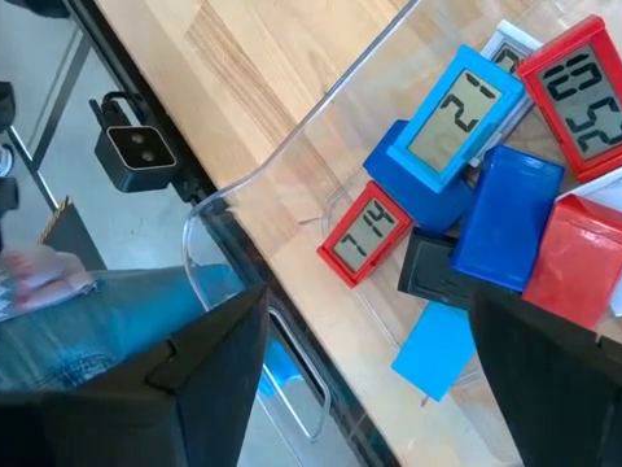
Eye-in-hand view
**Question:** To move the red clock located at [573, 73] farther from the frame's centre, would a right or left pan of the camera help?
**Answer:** Left

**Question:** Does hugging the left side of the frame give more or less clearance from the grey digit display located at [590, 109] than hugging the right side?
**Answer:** More

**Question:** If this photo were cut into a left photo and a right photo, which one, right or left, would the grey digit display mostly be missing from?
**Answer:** Left

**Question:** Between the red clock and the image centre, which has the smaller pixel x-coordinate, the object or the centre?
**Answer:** The centre

